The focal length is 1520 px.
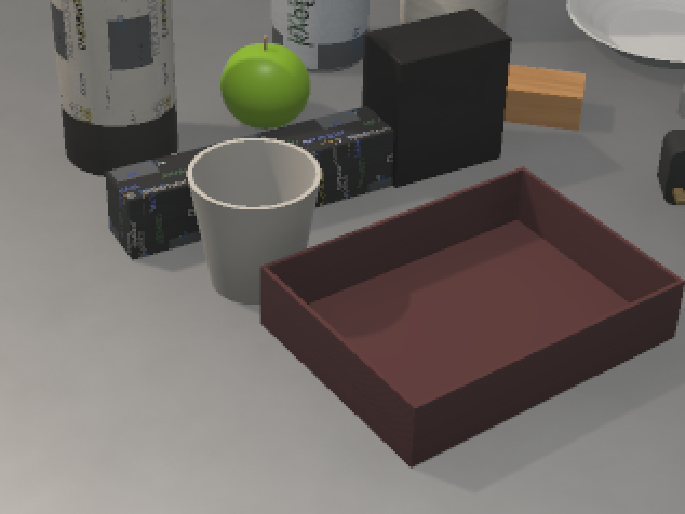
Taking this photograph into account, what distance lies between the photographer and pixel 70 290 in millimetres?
937

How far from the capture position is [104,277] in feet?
3.111

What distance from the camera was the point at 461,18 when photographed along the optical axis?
1033 mm

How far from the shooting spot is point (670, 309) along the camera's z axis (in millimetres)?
891

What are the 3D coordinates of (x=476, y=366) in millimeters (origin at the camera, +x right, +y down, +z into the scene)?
(78, 63, 880)

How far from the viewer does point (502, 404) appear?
83.7 centimetres

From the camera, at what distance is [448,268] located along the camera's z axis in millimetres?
957

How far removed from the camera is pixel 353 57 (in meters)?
1.162

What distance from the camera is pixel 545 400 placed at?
860mm

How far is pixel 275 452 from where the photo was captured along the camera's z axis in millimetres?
824
